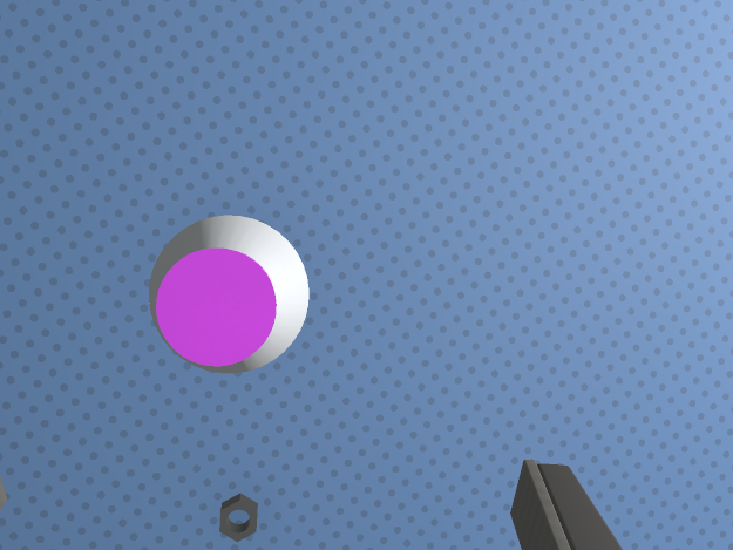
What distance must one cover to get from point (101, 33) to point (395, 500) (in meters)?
0.295

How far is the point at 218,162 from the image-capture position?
30.7cm

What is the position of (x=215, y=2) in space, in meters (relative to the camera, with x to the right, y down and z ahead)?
(-0.080, -0.143, 0.305)

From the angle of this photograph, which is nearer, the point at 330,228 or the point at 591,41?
the point at 330,228

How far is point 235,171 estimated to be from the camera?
30.9 centimetres

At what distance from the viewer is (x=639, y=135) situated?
34.6cm

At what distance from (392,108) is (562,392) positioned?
0.186 metres

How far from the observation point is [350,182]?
31.9 centimetres

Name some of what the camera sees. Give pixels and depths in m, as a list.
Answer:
- nut (235,528): 0.309 m
- bottle (229,294): 0.147 m

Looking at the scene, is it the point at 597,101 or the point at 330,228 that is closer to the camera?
the point at 330,228

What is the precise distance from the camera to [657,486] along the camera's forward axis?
1.164ft

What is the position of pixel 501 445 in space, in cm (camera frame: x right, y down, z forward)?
(7.6, 9.6, 33.8)

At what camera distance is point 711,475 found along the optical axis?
0.360 metres

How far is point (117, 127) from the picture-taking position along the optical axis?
0.978ft

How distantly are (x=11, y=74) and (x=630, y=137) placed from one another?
0.336 m

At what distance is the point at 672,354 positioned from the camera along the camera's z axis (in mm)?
354

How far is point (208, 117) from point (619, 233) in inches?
9.40
